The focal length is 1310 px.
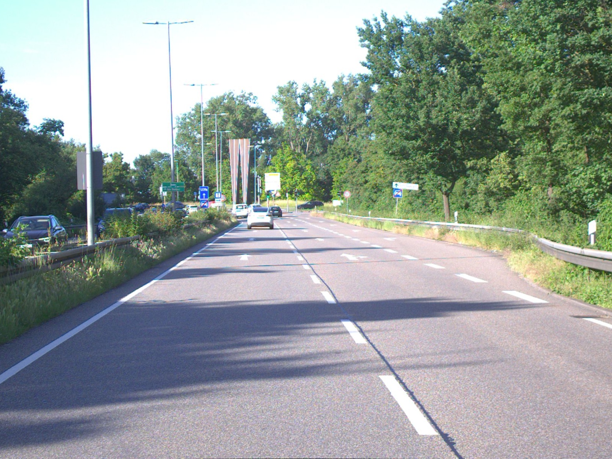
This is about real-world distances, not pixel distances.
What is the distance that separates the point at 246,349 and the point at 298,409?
13.5 feet

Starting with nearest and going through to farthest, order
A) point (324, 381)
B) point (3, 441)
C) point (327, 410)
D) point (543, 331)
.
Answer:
point (3, 441) → point (327, 410) → point (324, 381) → point (543, 331)

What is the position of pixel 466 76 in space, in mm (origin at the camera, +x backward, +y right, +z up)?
(-65015, 7976, 7540)

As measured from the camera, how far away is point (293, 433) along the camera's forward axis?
883cm

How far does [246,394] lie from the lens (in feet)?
34.5

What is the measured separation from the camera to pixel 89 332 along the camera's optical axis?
1576cm

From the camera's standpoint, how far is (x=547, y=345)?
14349 millimetres

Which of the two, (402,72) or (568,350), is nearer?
(568,350)

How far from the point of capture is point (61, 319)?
699 inches

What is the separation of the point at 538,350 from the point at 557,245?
16.1 metres

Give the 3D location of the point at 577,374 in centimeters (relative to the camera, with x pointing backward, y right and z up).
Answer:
(-1188, 246, -130)

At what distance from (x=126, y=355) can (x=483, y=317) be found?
20.5 feet

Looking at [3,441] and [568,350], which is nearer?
[3,441]

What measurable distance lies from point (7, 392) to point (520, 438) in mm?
4279

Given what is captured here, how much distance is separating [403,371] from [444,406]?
201cm

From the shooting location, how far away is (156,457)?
26.0 ft

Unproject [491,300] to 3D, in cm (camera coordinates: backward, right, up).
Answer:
(-2140, 303, -114)

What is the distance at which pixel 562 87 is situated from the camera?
3989 centimetres

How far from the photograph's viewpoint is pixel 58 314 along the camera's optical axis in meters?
18.1

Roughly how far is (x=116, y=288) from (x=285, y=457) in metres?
16.3

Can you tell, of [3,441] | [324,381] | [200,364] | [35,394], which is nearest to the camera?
[3,441]

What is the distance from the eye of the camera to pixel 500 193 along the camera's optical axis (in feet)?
226

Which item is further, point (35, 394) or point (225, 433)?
point (35, 394)
